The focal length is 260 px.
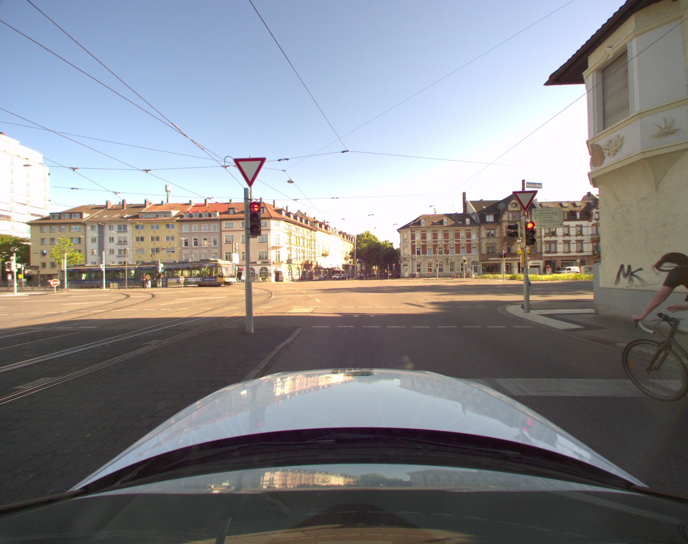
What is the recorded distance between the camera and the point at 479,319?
7989 mm

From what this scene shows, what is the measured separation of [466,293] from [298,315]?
38.3 feet

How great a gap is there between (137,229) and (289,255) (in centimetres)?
3513

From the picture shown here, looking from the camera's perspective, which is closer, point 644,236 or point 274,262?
point 644,236

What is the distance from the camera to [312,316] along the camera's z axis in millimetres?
8403

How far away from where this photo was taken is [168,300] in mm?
14956

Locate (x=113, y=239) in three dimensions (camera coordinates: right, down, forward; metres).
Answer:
(-53.55, -6.92, 58.57)

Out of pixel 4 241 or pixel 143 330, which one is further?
pixel 4 241

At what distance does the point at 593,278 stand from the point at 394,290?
40.2ft

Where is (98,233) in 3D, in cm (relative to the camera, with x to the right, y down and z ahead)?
(-5686, -834, 5847)

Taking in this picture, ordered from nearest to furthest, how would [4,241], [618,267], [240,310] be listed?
1. [618,267]
2. [240,310]
3. [4,241]

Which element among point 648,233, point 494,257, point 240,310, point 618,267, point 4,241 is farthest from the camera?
point 4,241

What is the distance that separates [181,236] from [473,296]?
208ft

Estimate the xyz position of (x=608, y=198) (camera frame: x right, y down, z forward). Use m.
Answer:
(7.32, -2.01, 7.26)

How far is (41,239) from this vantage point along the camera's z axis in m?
59.0

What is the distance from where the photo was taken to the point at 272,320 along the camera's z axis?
309 inches

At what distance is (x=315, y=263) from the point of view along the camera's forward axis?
7564 cm

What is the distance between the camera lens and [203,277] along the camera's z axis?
31998mm

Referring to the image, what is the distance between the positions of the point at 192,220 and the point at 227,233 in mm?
8245

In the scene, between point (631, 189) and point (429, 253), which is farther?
point (429, 253)

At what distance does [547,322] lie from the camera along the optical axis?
7343 millimetres

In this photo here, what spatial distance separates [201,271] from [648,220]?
36435mm

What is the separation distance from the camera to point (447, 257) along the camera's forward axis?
2256 inches
